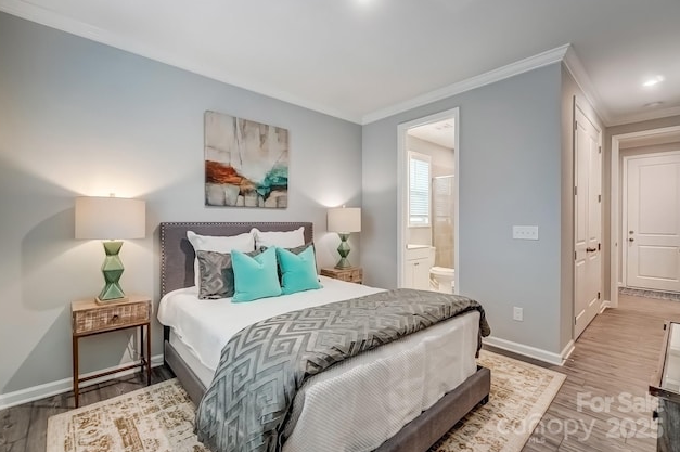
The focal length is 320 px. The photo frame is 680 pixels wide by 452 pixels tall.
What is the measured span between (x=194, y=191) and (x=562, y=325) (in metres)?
3.51

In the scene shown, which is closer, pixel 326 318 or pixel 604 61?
pixel 326 318

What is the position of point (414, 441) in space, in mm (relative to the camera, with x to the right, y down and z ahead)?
(355, 1025, 1497)

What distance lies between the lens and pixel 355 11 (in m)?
2.20

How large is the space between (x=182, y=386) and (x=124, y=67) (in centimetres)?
252

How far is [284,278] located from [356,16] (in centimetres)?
204

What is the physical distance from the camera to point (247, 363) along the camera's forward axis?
4.38ft

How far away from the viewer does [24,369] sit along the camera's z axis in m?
2.18

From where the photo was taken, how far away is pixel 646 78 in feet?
10.4

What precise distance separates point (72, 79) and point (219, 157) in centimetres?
117

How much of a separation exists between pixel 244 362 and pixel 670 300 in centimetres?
670

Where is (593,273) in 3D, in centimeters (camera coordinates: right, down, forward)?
(310, 58, 385)

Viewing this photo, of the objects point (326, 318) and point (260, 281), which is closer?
point (326, 318)

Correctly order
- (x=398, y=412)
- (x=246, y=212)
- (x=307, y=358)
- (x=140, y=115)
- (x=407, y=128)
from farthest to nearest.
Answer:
(x=407, y=128) → (x=246, y=212) → (x=140, y=115) → (x=398, y=412) → (x=307, y=358)

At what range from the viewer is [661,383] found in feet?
3.69

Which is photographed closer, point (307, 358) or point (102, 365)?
point (307, 358)

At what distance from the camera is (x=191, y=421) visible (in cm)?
192

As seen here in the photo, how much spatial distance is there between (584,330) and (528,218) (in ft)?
5.72

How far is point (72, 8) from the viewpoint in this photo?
2.19 meters

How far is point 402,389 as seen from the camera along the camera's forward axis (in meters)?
1.52

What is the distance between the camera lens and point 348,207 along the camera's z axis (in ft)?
14.1

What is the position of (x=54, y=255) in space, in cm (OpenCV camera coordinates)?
(-205, 21, 228)

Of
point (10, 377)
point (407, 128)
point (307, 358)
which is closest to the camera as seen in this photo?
point (307, 358)
